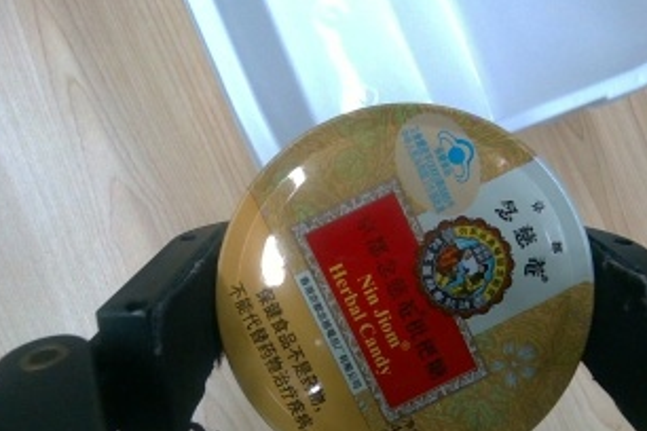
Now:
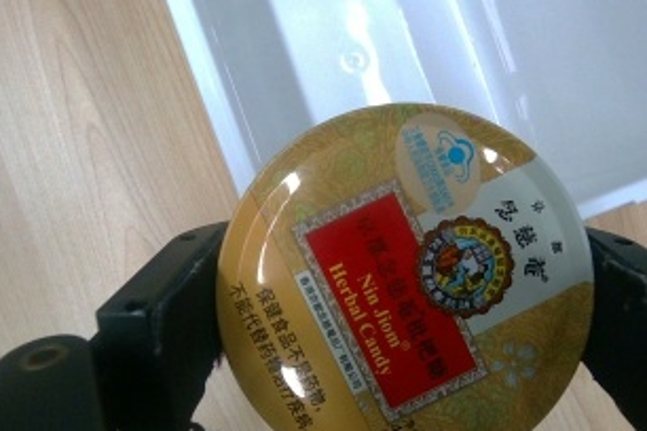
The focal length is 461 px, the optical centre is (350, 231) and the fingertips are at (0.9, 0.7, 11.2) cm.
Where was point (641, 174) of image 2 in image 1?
[609, 73]
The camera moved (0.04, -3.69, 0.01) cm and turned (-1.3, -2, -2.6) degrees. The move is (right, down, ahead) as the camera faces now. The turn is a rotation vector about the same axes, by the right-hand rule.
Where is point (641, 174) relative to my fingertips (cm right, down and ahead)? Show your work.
Same point in image 1: (609, 73)
Lens distortion: small
Corrected for the turn = (609, 73) rotated by (1.3, 2, 2.6) degrees = (640, 70)
Disparity in y = 70 - 174 = -104 px
Pixels from centre = 70 - 231 = -161 px
Depth = (focal length * move down - pixels from centre * move ahead) / disparity = (461 * (-3.69) - (-161) * 0.01) / (-104) = (-1701.09 - (-1.61)) / (-104) = -1699.48 / (-104) = 16.3 cm
Right of the camera = (x - centre x) * depth / focal length = (641 - 350) * 16.3 / 461 = 10.3 cm
Down from the camera = (y - centre y) * depth / focal length = (174 - 231) * 16.3 / 461 = -2.0 cm
Offset = (right, down, depth) - fingertips = (10.3, -2.0, 16.3) - (0.9, 0.7, 11.2) = (9.4, -2.7, 5.1) cm
Between the fingers? no
